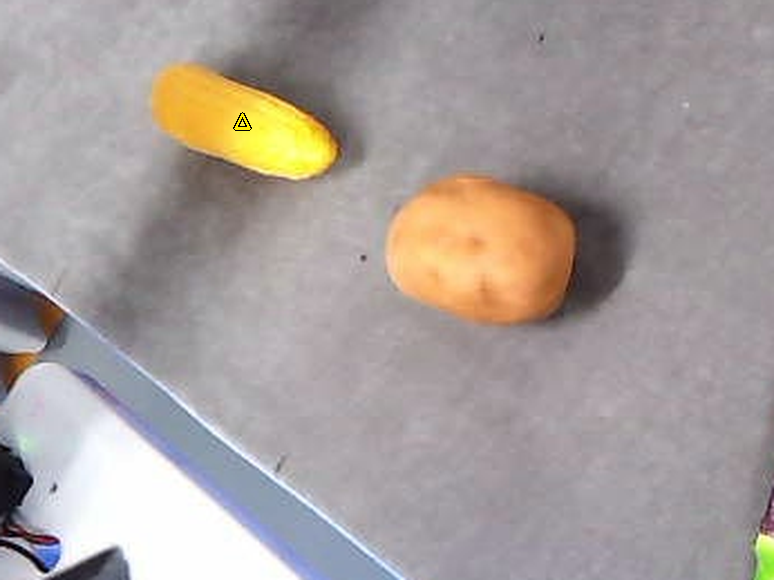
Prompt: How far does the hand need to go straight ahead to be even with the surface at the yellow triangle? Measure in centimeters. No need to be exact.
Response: 43 cm

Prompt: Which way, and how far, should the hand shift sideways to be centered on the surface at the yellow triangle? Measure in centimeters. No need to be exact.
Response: 13 cm left

